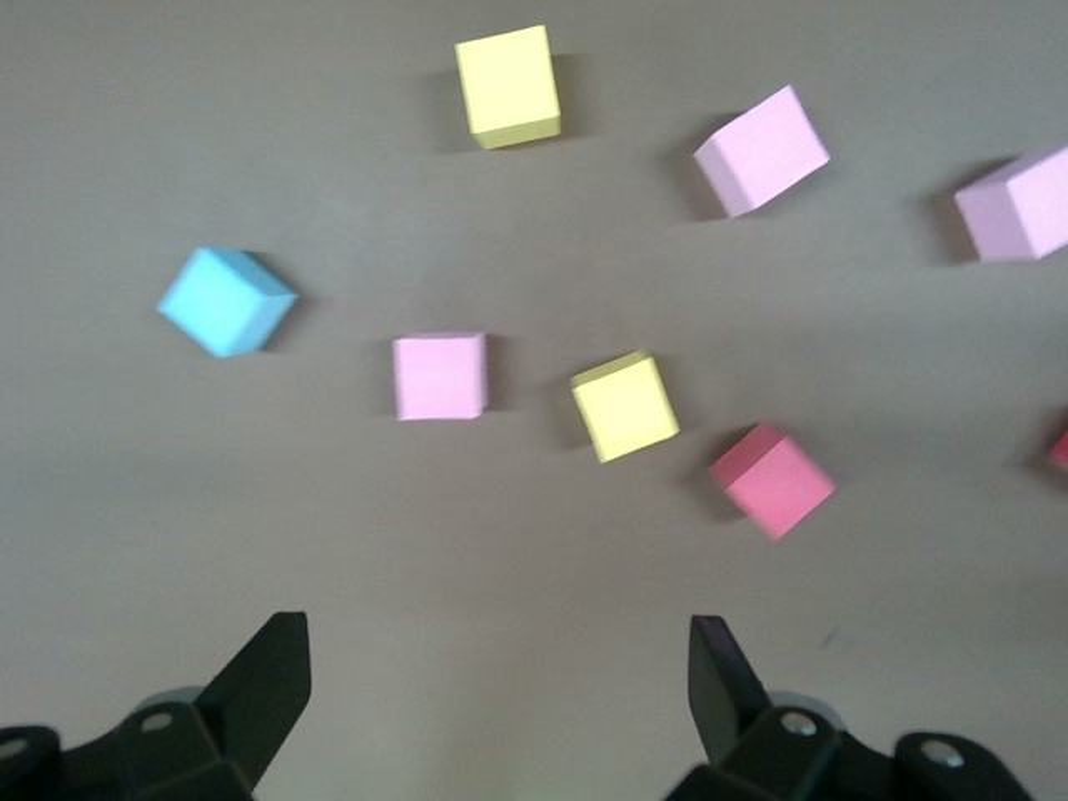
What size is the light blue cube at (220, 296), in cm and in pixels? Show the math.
Actual size ≈ 8.5 cm
Opposite edges: (184, 267), (270, 336)
Apparent size = √((270 − 184)² + (336 − 267)²) = 110 px
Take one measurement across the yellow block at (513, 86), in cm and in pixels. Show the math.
Actual size ≈ 6.3 cm
Opposite edges: (464, 96), (552, 80)
Apparent size = √((552 − 464)² + (96 − 80)²) = 89 px
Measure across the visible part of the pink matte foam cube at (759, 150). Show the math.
Actual size ≈ 6.0 cm
Opposite edges: (738, 117), (785, 190)
Apparent size = √((785 − 738)² + (190 − 117)²) = 87 px
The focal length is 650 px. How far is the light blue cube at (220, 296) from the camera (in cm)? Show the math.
Depth = focal length × actual size / apparent size = 650 × 8.5 / 110 = 50.2 cm
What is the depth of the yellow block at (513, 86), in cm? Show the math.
Depth = focal length × actual size / apparent size = 650 × 6.3 / 89 = 46.0 cm
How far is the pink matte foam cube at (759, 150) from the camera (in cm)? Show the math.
Depth = focal length × actual size / apparent size = 650 × 6.0 / 87 = 44.8 cm
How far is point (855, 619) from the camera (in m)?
0.586
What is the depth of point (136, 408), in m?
0.569
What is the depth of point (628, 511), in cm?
57.4
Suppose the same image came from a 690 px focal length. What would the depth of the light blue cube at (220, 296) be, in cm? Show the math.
Depth = focal length × actual size / apparent size = 690 × 8.5 / 110 = 53.3 cm
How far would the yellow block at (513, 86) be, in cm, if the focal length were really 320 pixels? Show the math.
Depth = focal length × actual size / apparent size = 320 × 6.3 / 89 = 22.7 cm
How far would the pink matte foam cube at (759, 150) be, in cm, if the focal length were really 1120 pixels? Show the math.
Depth = focal length × actual size / apparent size = 1120 × 6.0 / 87 = 77.2 cm
